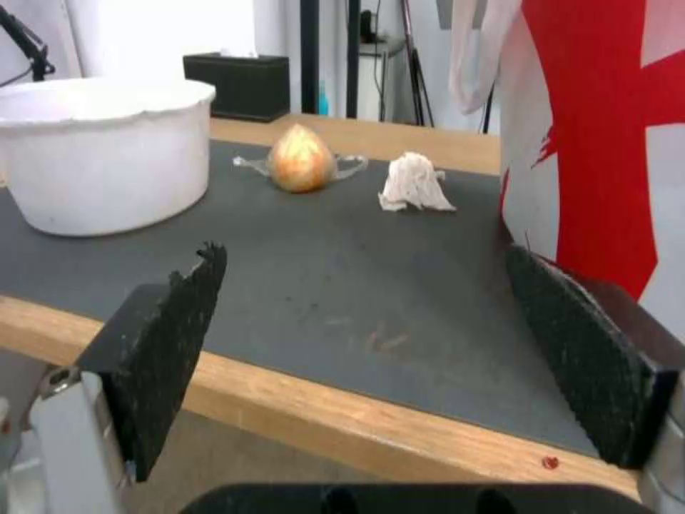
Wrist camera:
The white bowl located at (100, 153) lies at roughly 32.1 centimeters from the camera.
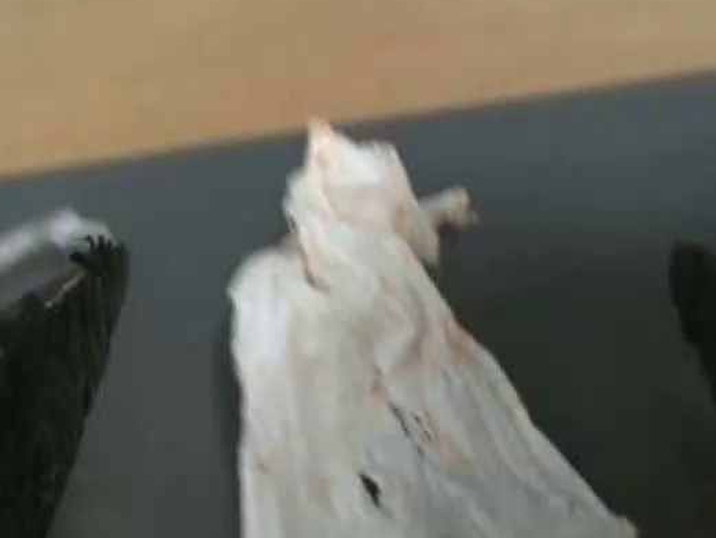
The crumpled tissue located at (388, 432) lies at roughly 17.8 centimeters from the camera.
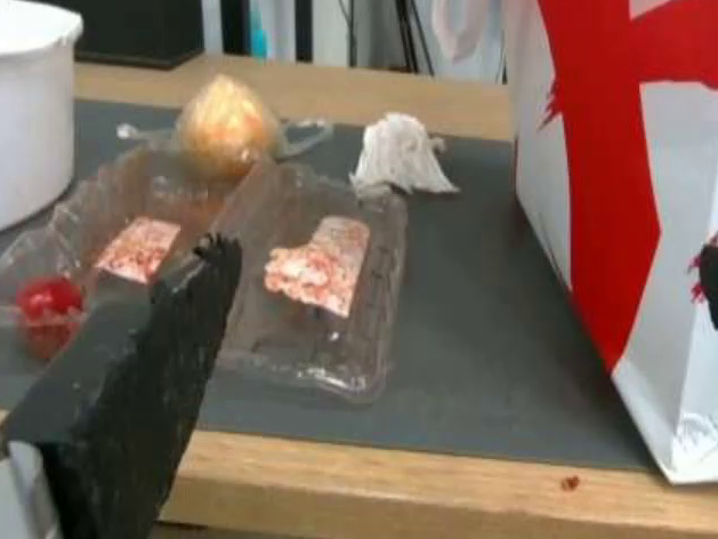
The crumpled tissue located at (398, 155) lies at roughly 53.4 centimeters from the camera.
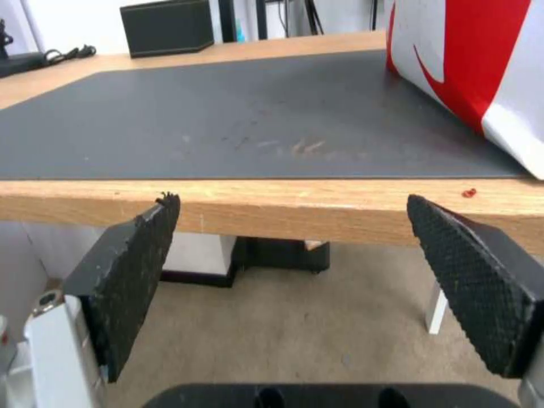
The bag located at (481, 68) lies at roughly 20.0 centimeters from the camera.
